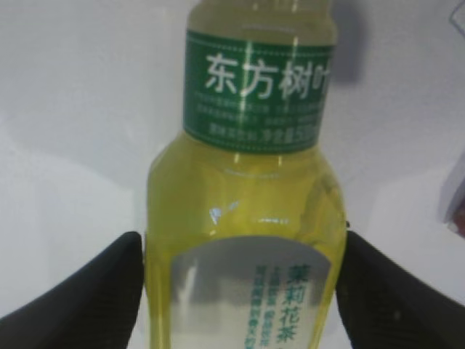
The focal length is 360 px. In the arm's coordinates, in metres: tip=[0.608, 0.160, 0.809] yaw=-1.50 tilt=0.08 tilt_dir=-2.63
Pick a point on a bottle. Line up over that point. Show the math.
Bottle: pixel (245, 239)
Where the gripper would land: (239, 256)
Offset right in the image ~ 0.000 m
Offset up in the image ~ 0.026 m
Image right, in the arm's axes = (cos(yaw), sin(yaw)) = (cos(-1.50), sin(-1.50)) = (0.071, -0.997)
Image up, in the arm's axes = (-sin(yaw), cos(yaw)) = (0.997, 0.071)
Move = offset right * image right + offset up * image up = 0.000 * (0.071, -0.997) + 0.026 * (0.997, 0.071) = (0.026, 0.002) m
Target = tip + move = (0.608, 0.160) + (0.026, 0.002) = (0.634, 0.162) m
Distance to move = sqrt(0.026**2 + 0.002**2) = 0.026 m
Lined up before moving (within 0.02 m)? 0.026 >= 0.02, so no
